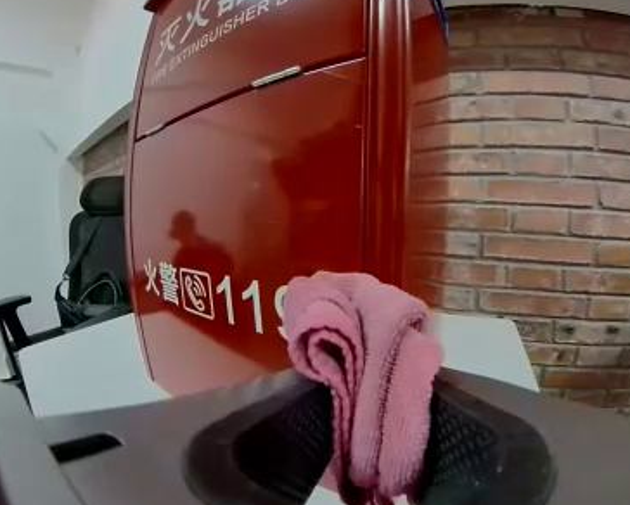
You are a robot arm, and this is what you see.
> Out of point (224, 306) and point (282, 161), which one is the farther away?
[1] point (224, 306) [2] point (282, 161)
[1]
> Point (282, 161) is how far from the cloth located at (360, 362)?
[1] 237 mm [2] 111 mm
[2]
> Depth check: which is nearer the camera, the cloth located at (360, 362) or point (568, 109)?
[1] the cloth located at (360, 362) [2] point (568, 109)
[1]
